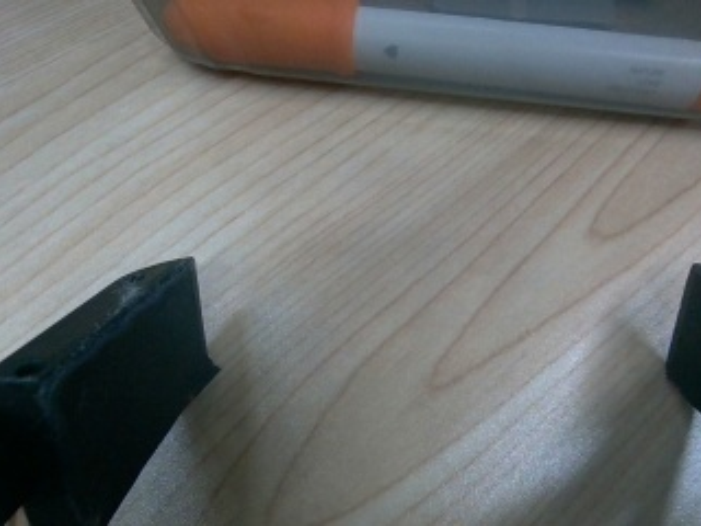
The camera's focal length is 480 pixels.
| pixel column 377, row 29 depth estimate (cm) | 11 |
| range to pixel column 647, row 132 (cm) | 12 |
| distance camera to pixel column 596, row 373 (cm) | 9 |
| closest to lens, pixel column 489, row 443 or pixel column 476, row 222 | pixel column 489, row 443 |
